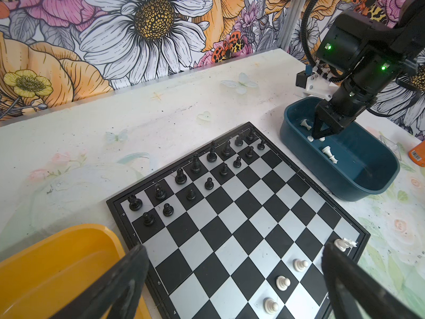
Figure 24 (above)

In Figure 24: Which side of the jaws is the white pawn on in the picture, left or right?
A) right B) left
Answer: A
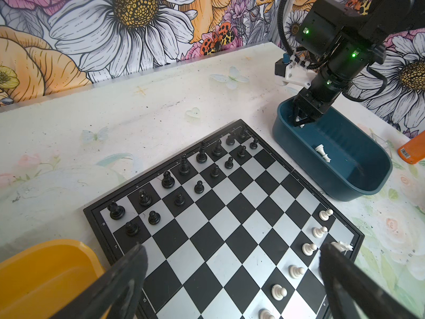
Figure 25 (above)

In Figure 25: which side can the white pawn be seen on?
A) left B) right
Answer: B
